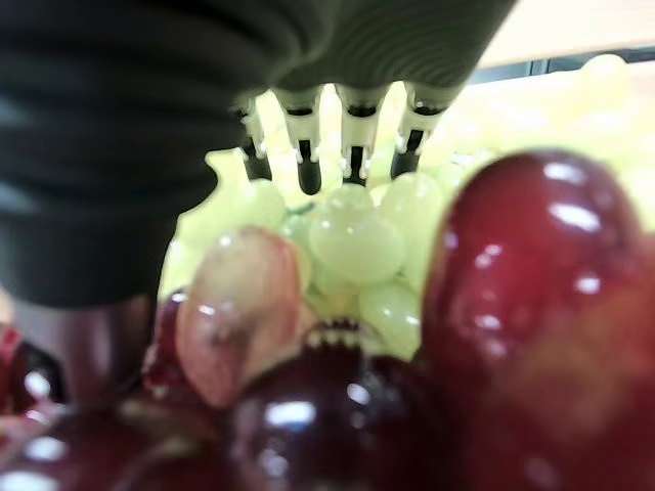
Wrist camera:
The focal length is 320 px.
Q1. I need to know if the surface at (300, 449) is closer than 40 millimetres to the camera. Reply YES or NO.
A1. NO

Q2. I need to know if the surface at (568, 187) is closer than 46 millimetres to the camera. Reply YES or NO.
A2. NO

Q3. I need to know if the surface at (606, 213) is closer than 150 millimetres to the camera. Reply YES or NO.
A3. YES

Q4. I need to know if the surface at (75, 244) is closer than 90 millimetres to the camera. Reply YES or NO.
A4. YES

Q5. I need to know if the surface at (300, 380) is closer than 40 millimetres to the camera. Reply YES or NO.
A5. NO

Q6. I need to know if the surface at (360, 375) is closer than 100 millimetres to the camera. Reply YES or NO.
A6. YES

